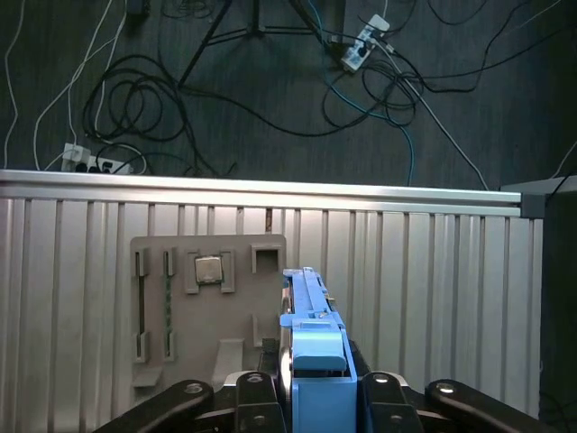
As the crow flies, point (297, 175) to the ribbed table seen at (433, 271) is 89.6 centimetres.
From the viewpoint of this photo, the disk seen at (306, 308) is 15.2 centimetres away.
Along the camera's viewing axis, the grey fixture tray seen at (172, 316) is 47.4 centimetres out.
